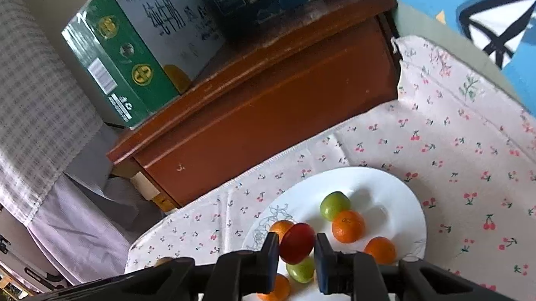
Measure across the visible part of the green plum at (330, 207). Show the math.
True span ≈ 3.3 cm
Edges: (321, 214), (346, 196)
Span in pixels = sqrt((346 - 321)^2 + (214 - 196)^2) = 31 px
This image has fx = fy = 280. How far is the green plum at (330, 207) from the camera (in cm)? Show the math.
Distance from the camera = focal length * true span / span in pixels = 280 * 3.3 / 31 = 29.8 cm
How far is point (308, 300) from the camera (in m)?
0.249
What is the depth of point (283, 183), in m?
0.401
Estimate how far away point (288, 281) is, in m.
0.261
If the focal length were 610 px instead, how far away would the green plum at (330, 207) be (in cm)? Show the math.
Distance from the camera = focal length * true span / span in pixels = 610 * 3.3 / 31 = 64.9 cm
